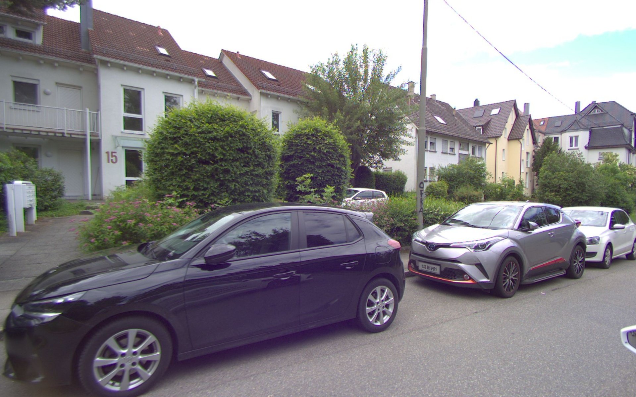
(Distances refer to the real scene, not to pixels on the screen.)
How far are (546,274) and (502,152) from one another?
146 ft

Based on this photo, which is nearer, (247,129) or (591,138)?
(247,129)

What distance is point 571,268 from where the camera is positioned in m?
6.68

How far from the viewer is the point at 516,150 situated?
44793 mm

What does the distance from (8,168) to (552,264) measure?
45.0 feet

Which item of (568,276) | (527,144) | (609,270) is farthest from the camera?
(527,144)

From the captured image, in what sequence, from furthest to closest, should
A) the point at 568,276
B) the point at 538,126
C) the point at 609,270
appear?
the point at 538,126 > the point at 609,270 > the point at 568,276

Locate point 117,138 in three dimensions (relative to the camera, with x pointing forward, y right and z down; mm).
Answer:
(14961, -9322, -2748)

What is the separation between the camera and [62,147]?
49.7 ft

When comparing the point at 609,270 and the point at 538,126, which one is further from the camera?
the point at 538,126

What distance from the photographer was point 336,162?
31.8 feet

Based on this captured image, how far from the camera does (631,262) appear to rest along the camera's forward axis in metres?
8.01

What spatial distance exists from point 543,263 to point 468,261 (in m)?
2.17

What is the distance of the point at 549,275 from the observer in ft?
20.9

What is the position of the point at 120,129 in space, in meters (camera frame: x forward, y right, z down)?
(15.00, -9.20, -3.17)

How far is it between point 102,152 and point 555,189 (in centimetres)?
2754

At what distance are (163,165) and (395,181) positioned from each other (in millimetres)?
19375

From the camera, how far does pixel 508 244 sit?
5.32 meters

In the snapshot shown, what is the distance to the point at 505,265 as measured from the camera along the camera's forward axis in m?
5.36

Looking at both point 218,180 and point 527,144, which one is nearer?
point 218,180

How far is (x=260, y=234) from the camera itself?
14.0ft

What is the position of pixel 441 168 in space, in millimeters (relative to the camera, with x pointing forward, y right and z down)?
(28886, 10669, -2752)

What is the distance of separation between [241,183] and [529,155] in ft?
192
